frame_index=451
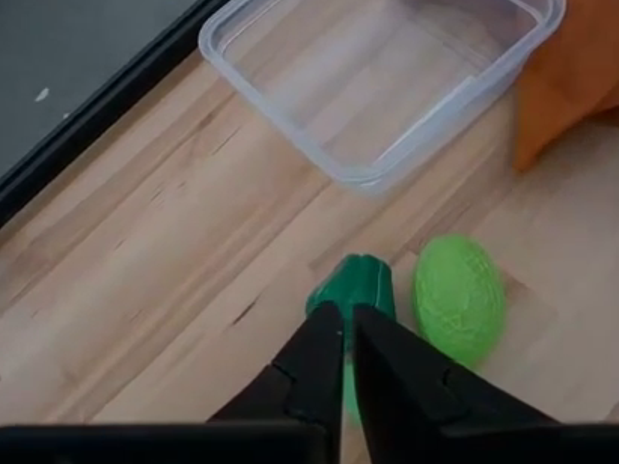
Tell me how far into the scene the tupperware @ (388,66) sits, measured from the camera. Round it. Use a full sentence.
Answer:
The distance between the lens and the tupperware @ (388,66) is 36 cm.
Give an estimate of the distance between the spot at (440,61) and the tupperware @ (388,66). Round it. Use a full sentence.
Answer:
The distance separating the spot at (440,61) and the tupperware @ (388,66) is roughly 4 cm.
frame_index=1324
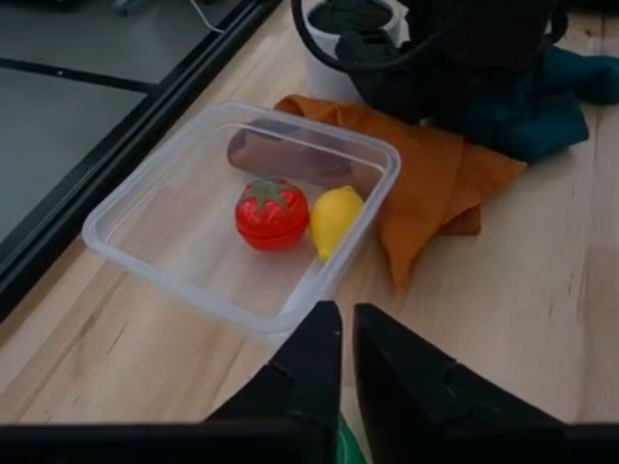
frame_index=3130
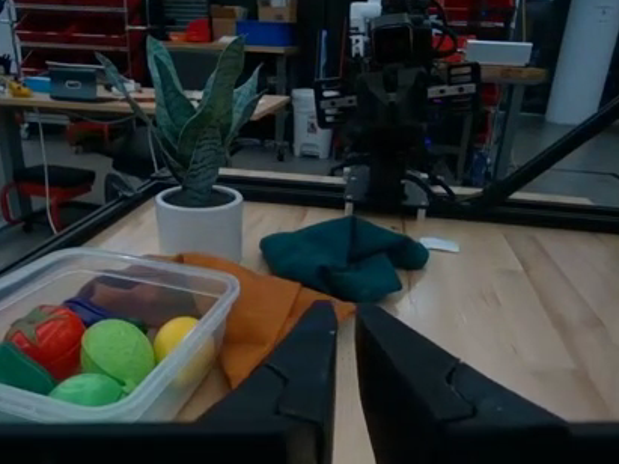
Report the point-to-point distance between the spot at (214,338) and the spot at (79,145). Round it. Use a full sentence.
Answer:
The real-world distance between the spot at (214,338) and the spot at (79,145) is approximately 461 cm.
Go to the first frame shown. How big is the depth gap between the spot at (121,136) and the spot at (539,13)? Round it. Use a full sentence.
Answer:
The spot at (121,136) is farther from the camera than the spot at (539,13) by 11 cm.
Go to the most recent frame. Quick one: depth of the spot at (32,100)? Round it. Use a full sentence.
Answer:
The depth of the spot at (32,100) is 258 cm.
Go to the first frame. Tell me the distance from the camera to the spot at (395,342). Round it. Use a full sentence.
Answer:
Seen from the camera, the spot at (395,342) lies at a depth of 8 cm.
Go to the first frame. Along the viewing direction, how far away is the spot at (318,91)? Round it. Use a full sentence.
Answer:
The camera sees the spot at (318,91) at a depth of 37 cm.
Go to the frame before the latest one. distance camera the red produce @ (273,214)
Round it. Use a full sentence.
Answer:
In camera coordinates, the red produce @ (273,214) has a depth of 34 cm.
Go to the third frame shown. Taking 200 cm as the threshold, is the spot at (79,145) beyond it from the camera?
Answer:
Yes.
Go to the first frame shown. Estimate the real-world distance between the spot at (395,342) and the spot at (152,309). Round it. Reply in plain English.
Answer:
Straight-line distance, the spot at (395,342) to the spot at (152,309): 27 cm.
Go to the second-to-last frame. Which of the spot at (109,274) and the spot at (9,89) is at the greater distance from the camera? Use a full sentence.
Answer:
As for the spot at (109,274) and the spot at (9,89), the farther away is the spot at (9,89).
